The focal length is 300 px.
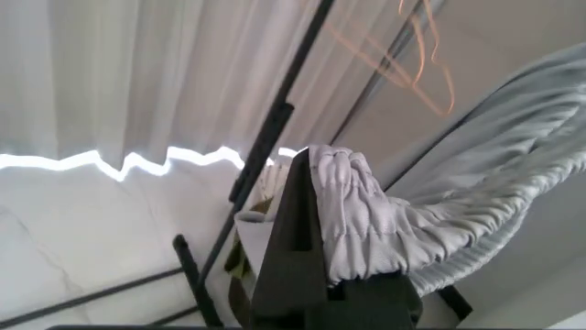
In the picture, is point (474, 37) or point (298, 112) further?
point (298, 112)

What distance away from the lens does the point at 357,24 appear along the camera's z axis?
139.7cm

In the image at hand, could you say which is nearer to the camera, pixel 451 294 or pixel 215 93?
pixel 215 93

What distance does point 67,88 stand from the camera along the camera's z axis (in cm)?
95.6

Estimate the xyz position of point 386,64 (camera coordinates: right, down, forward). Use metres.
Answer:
(0.480, -0.523, 1.504)

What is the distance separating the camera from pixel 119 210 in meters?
1.092

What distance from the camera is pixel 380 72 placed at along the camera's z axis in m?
1.529

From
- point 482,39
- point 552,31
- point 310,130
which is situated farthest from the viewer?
point 310,130

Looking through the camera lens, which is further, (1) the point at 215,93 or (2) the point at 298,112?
(2) the point at 298,112

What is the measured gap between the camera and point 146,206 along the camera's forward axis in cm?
115.1

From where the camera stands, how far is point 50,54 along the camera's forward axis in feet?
2.852

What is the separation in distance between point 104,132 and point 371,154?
3.980 ft

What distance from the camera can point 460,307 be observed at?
143.8 centimetres

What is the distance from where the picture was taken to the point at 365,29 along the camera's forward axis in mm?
1450

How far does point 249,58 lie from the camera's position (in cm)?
123.3

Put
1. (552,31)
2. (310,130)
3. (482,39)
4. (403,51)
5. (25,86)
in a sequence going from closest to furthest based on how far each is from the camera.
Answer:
(25,86)
(552,31)
(482,39)
(403,51)
(310,130)

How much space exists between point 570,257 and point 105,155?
183.2cm

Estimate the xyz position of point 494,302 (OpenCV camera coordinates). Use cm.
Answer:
(90.3, 60.3, 131.9)

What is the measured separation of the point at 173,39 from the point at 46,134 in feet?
1.823

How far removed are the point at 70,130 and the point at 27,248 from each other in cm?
42.0

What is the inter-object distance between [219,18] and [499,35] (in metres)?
1.077

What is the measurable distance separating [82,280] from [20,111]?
576mm

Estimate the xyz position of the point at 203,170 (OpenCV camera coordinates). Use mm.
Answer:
(-429, 12, 1439)
